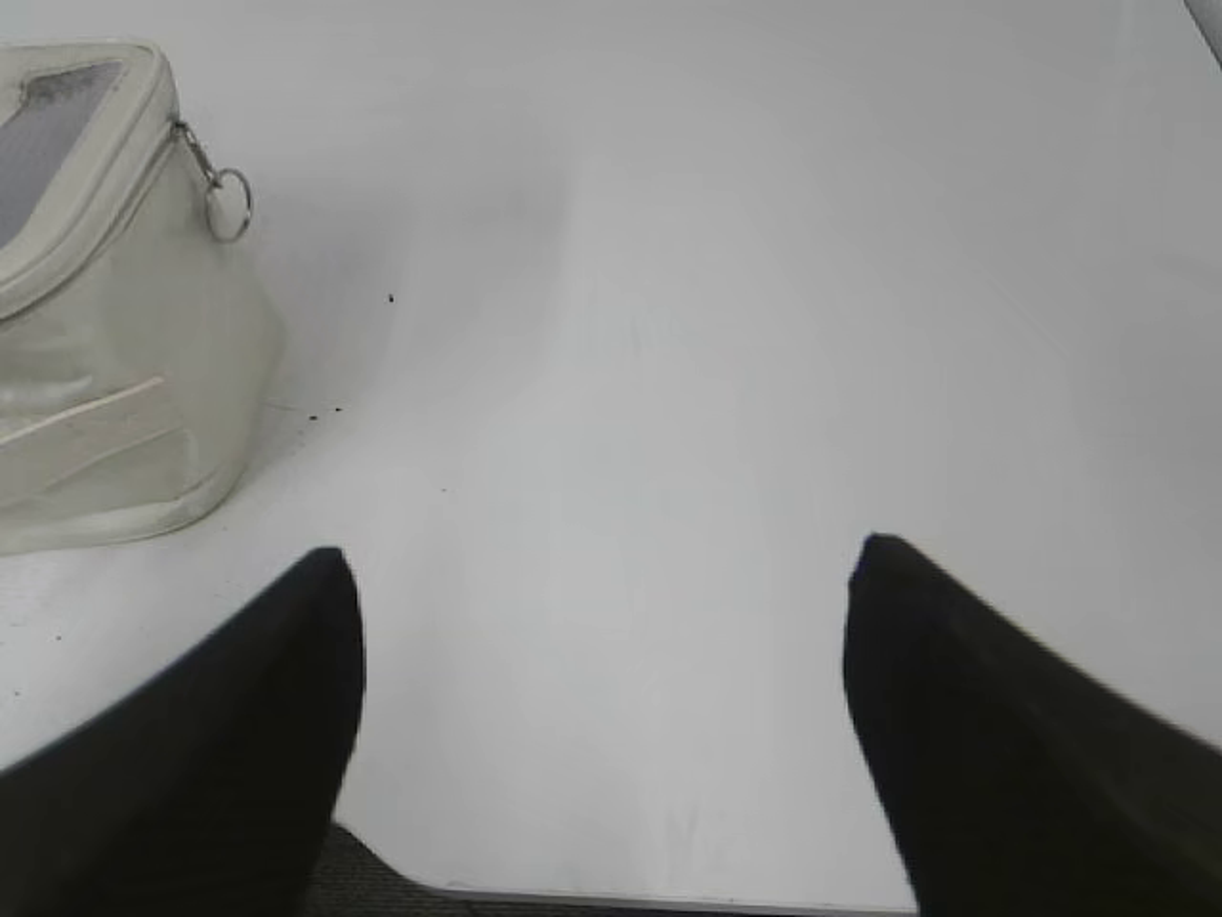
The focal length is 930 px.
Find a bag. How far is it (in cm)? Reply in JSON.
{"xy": [104, 365], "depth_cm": 31.6}
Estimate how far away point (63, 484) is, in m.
0.357
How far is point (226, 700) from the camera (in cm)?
8.4
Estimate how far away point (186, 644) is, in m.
0.359
